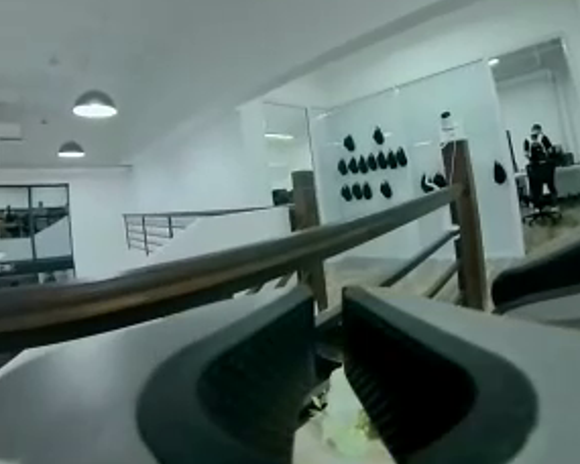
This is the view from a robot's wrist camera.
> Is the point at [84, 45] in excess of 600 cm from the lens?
nope
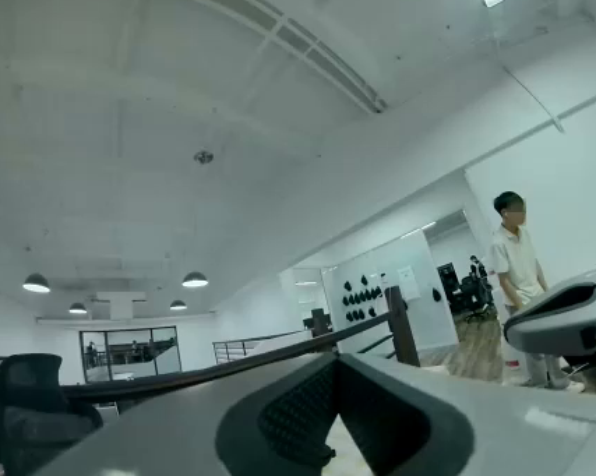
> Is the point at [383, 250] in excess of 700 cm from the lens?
nope
